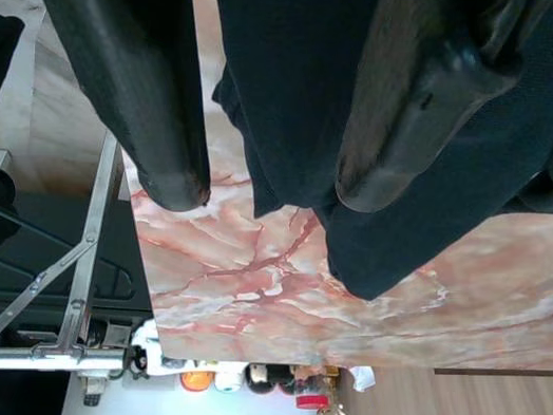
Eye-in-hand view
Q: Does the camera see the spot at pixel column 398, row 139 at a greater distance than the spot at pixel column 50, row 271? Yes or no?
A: No.
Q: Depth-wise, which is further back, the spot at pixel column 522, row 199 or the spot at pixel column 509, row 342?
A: spot at pixel column 509, row 342
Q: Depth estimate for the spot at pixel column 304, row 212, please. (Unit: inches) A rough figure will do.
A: 11
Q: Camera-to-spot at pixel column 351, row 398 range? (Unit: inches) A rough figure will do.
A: 49
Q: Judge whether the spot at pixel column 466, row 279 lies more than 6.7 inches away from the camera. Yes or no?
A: Yes.
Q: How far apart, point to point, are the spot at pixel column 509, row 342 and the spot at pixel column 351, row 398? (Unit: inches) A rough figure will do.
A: 30
